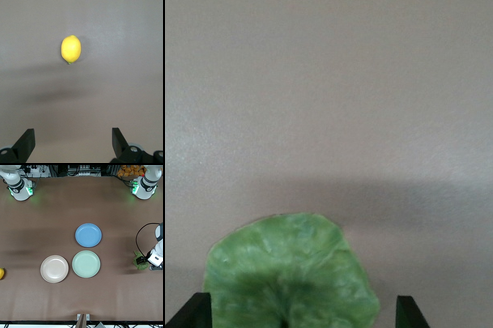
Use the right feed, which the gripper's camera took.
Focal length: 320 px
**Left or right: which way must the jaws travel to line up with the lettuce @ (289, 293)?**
left

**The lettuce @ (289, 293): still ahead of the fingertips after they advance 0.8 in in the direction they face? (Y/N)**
Y

